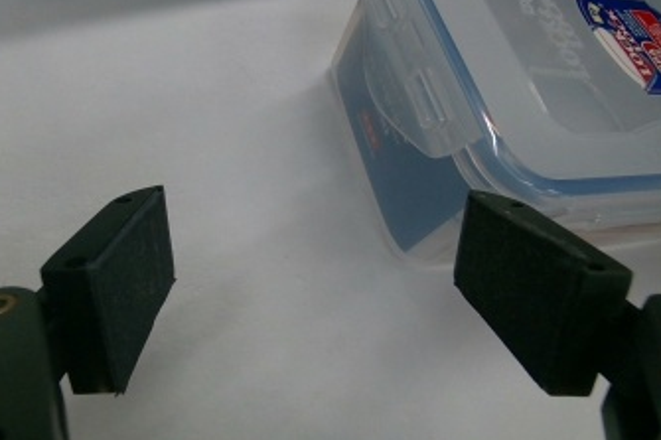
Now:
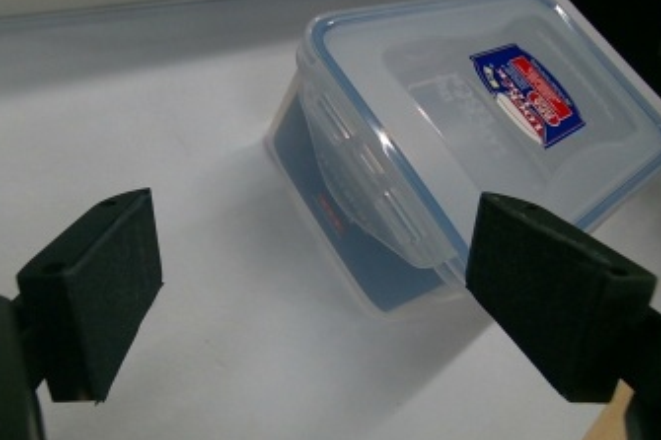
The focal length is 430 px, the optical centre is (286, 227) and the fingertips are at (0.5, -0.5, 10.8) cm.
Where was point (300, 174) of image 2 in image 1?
[350, 94]
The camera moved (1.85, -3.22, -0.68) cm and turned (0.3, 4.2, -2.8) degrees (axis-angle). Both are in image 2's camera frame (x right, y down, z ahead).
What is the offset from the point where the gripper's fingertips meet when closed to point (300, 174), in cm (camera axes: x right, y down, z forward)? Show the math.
Match in image 1: (350, 94)
Lens distortion: small
Without the rotation = (350, 94) rotated by (-0.3, -4.2, 2.8) degrees = (324, 100)
Shift in y = 100 − 174 = -74 px
Pixels from centre = 100 − 227 = -127 px
Depth = (focal length × move down − pixels from centre × move ahead) / shift = (430 × (-3.22) − (-127) × (-0.68)) / (-74) = (-1384.6 − 86.36) / (-74) = -1470.96 / (-74) = 19.9 cm
Right of the camera = (x − centre x) × depth / focal length = (300 − 286) × 19.9 / 430 = 0.6 cm
Down from the camera = (y − centre y) × depth / focal length = (174 − 227) × 19.9 / 430 = -2.5 cm
From the fingertips = (right, down, depth) − fingertips = (0.6, -2.5, 19.9) − (0.5, -0.5, 10.8) = (0.1, -2.0, 9.1) cm
Between the fingers? no
